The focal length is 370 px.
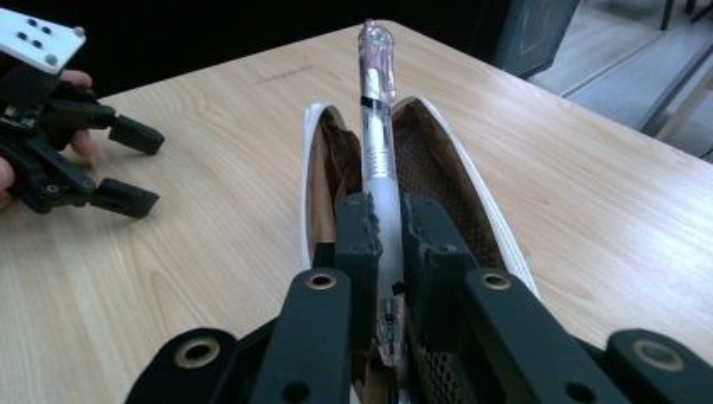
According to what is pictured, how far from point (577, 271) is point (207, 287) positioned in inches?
10.39

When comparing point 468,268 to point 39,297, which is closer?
point 468,268

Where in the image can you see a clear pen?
[375, 127]

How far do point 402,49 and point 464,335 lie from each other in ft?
1.677

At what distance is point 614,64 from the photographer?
1963 mm

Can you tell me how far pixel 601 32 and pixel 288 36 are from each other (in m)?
2.209

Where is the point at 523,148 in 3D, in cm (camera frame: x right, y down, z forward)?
(17.0, -5.3, 36.9)

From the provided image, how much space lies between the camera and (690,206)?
0.320 meters

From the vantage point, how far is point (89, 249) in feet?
0.865

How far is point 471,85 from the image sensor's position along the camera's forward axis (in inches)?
17.97

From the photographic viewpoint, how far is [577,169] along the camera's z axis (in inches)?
13.75

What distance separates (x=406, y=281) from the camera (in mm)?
91

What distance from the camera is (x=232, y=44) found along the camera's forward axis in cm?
94.5

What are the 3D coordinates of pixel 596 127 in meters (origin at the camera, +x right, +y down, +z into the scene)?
(0.266, -0.082, 0.402)

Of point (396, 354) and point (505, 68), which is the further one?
point (505, 68)

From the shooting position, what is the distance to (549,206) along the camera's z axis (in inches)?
12.32

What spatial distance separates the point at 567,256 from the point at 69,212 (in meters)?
0.389
